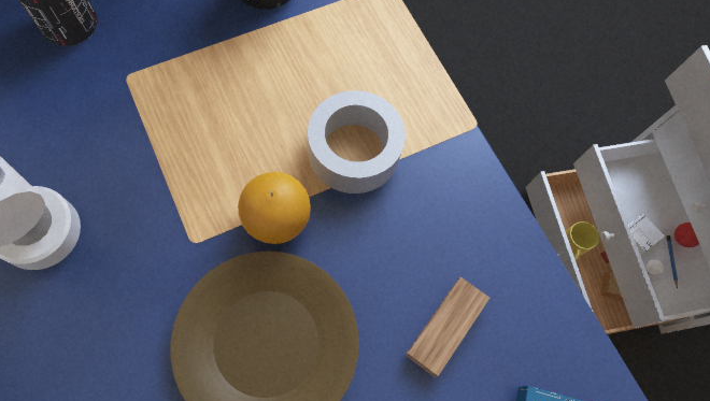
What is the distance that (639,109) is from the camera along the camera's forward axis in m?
1.888

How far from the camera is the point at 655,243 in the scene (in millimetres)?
1506

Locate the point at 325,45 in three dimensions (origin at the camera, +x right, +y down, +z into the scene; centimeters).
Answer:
(-4.1, -21.0, 74.9)

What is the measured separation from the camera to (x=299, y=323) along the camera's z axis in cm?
60.6

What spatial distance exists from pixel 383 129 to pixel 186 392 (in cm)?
37.5

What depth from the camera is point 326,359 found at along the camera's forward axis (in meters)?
0.590

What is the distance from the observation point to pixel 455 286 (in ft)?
2.035

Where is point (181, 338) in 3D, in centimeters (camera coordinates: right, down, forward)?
(-18.8, 14.9, 57.9)

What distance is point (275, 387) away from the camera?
579 mm

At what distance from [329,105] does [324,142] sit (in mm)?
50

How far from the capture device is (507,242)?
2.184ft

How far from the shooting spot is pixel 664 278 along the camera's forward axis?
1501 millimetres

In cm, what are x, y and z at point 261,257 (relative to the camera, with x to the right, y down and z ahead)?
(-10.7, 6.5, 61.8)

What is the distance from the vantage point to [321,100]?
2.352ft
